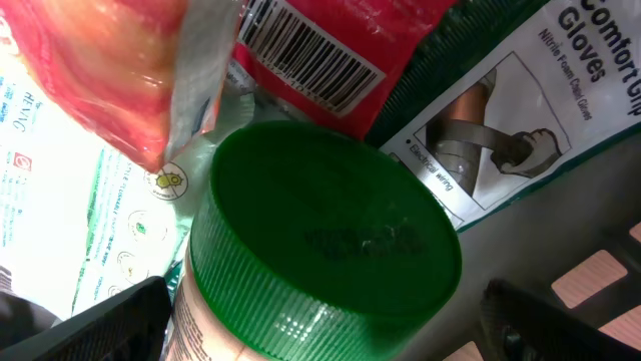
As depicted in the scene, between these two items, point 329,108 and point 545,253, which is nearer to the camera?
point 329,108

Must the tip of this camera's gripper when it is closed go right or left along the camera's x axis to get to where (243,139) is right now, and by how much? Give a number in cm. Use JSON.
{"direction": "left", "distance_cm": 1.8}

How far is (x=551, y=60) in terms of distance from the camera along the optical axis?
98mm

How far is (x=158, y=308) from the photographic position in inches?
3.77

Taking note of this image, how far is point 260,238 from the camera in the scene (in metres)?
0.06

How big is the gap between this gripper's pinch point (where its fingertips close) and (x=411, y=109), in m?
0.07

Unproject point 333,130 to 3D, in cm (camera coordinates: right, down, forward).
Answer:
(0.3, -1.5, 9.7)

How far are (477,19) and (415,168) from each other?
5.0cm

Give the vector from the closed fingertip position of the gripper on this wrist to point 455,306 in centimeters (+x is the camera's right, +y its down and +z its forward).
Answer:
(6.8, 3.0, 6.9)

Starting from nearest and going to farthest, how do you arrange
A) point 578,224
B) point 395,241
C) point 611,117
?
1. point 395,241
2. point 611,117
3. point 578,224

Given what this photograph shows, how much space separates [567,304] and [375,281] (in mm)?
118

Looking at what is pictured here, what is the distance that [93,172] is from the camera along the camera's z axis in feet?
0.32

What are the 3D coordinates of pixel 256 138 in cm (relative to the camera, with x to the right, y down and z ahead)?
(-1.6, -1.0, 8.1)

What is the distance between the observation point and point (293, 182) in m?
0.07

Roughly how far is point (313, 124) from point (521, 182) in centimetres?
8.6

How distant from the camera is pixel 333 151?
0.294 feet

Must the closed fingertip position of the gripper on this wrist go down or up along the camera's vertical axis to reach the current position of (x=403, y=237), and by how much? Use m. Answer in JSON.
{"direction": "up", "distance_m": 0.020}

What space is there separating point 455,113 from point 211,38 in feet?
0.26

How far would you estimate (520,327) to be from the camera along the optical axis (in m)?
0.08

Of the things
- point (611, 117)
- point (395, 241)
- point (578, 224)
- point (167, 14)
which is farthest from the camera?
point (578, 224)

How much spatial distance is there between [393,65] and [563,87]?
62 mm

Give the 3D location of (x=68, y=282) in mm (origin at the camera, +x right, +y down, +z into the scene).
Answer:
(-94, 37, 119)

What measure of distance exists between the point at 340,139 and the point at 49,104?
0.08 m

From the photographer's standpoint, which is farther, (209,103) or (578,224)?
(578,224)

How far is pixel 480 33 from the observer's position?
0.312 ft

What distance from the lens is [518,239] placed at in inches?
5.57

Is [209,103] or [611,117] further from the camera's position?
[611,117]
